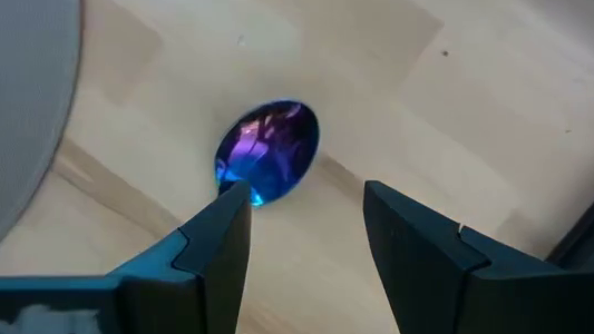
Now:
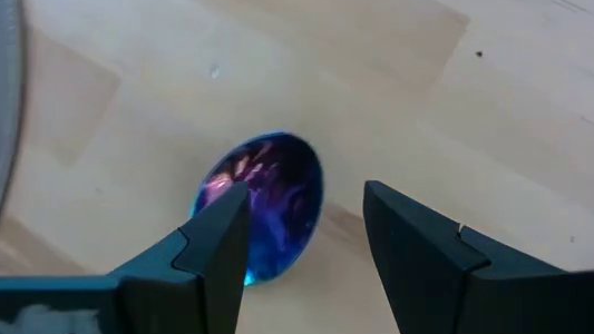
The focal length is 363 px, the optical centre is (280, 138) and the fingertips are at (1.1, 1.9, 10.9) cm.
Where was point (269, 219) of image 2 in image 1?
[279, 159]
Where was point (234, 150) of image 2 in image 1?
[254, 110]
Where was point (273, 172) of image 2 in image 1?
[284, 127]
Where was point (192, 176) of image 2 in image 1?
[217, 123]
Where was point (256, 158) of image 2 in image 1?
[271, 119]
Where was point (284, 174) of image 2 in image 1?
[292, 132]
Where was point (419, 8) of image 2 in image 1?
[406, 10]
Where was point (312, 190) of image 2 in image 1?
[311, 143]
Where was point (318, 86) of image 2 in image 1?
[321, 64]
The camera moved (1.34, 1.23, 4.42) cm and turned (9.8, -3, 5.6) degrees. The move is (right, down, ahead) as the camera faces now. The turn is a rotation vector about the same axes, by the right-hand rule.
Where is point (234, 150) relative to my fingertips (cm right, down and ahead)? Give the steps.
Match in image 1: (254, 110)
Lens distortion: small
Corrected for the turn = (254, 110) rotated by (-9.8, 3, -5.6) degrees = (273, 174)
Disparity in x = 273 − 234 = 39 px
Pixels from centre = 273 − 280 = -7 px
Depth = (focal length × move right − pixels from centre × move ahead) / disparity = (363 × 1.34 − (-7) × 4.42) / 39 = (486.42 − (-30.94)) / 39 = 517.36 / 39 = 13.3 cm
Right of the camera = (x − centre x) × depth / focal length = (234 − 280) × 13.3 / 363 = -1.7 cm
Down from the camera = (y − centre y) × depth / focal length = (150 − 138) × 13.3 / 363 = 0.4 cm
From the fingertips = (right, down, depth) − fingertips = (-1.7, 0.4, 13.3) − (1.1, 1.9, 10.9) = (-2.8, -1.5, 2.4) cm
Would the fingertips close on that exact spot? no
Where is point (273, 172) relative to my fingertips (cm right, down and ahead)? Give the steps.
Match in image 1: (284, 127)
Lens distortion: small
Corrected for the turn = (284, 127) rotated by (-9.8, 3, -5.6) degrees = (305, 188)
Disparity in x = 305 − 273 = 32 px
Pixels from centre = 305 − 280 = 25 px
Depth = (focal length × move right − pixels from centre × move ahead) / disparity = (363 × 1.34 − 25 × 4.42) / 32 = (486.42 − 110.5) / 32 = 375.92 / 32 = 11.7 cm
Right of the camera = (x − centre x) × depth / focal length = (273 − 280) × 11.7 / 363 = -0.2 cm
Down from the camera = (y − centre y) × depth / focal length = (172 − 138) × 11.7 / 363 = 1.1 cm
From the fingertips = (right, down, depth) − fingertips = (-0.2, 1.1, 11.7) − (1.1, 1.9, 10.9) = (-1.3, -0.8, 0.8) cm
Would the fingertips close on that exact spot? maybe
